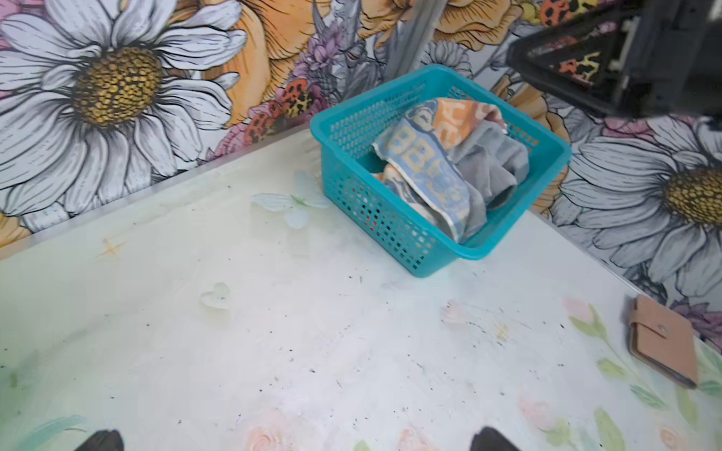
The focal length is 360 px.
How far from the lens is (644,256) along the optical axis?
0.69 meters

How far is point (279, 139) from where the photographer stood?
62.7 centimetres

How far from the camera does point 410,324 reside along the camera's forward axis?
1.490ft

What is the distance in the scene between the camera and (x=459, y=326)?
478 millimetres

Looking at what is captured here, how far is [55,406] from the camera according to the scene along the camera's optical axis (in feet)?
0.89

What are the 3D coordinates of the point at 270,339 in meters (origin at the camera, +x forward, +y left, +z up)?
(0.379, 0.101, -0.116)

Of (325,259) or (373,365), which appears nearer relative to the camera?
(373,365)

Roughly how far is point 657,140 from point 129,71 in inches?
28.54

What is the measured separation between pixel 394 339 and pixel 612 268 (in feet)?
1.62

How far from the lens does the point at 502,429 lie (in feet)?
1.34

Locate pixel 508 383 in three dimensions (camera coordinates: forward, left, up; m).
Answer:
(0.450, -0.166, -0.172)

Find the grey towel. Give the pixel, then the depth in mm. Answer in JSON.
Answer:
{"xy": [491, 170], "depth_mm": 582}

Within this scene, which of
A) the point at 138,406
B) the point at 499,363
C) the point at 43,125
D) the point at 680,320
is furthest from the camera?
the point at 680,320

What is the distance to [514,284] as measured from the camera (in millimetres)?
557

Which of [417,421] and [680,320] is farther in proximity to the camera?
[680,320]

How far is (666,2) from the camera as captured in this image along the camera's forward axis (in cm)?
25.0

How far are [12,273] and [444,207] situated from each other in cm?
51.6

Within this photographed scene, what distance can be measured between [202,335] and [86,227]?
19.4 centimetres
